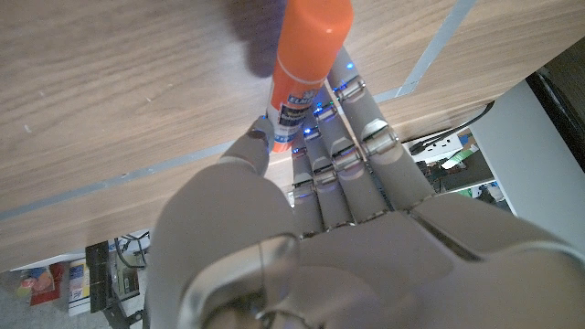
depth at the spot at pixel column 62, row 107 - 13.2 cm.
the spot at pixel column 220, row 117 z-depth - 18.6 cm.
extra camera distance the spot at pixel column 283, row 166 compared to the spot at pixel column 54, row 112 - 22.2 cm.
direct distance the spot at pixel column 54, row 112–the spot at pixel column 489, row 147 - 160.8 cm.
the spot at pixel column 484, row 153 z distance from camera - 113.6 cm.
